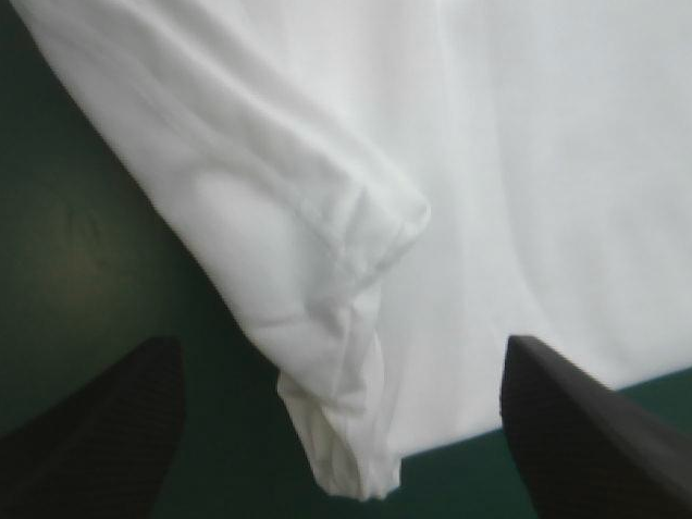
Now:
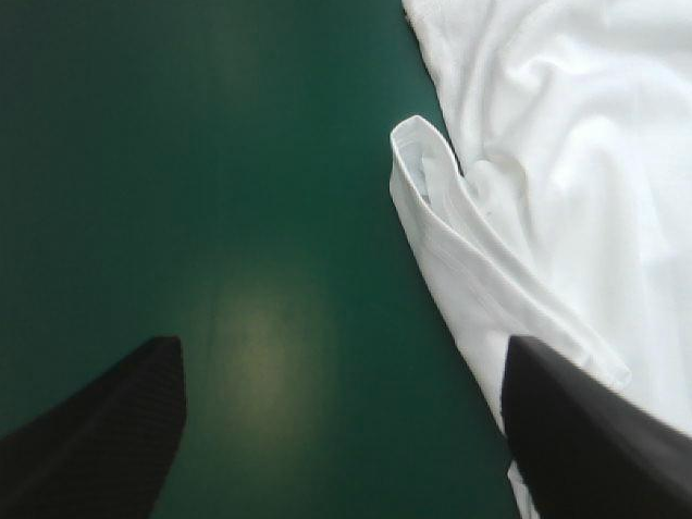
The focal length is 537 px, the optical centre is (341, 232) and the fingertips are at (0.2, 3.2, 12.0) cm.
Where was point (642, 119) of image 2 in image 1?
out of view
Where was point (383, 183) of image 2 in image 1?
out of view
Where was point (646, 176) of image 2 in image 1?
out of view
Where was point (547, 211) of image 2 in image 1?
out of view
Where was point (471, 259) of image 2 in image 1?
[124, 28]
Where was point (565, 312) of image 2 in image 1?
[313, 116]
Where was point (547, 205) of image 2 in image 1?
out of view
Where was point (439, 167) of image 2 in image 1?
out of view
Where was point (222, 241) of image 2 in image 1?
out of view
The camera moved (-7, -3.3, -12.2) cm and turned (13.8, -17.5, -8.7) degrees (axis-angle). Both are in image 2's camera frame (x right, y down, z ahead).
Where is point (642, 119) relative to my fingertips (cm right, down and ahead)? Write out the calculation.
In image 1: out of view, so can't triangulate
Estimated depth ≈ 29.8 cm
Right of the camera ≈ 16.5 cm
Down from the camera ≈ -6.2 cm
Offset = (right, down, depth) - fingertips = (16.5, -6.2, 29.8) - (0.2, 3.2, 12.0) = (16.3, -9.4, 17.8) cm
Would the fingertips close on that exact spot? no
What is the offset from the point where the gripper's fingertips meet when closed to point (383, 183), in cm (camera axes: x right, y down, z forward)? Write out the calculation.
In image 1: out of view, so can't triangulate
Estimated depth ≈ 33.2 cm
Right of the camera = (x - centre x) * depth / focal length = (383 - 341) * 33.2 / 537 = 2.6 cm
Down from the camera = (y - centre y) * depth / focal length = (183 - 232) * 33.2 / 537 = -3.0 cm
Offset = (right, down, depth) - fingertips = (2.6, -3.0, 33.2) - (0.2, 3.2, 12.0) = (2.4, -6.2, 21.2) cm
Would the fingertips close on that exact spot? no
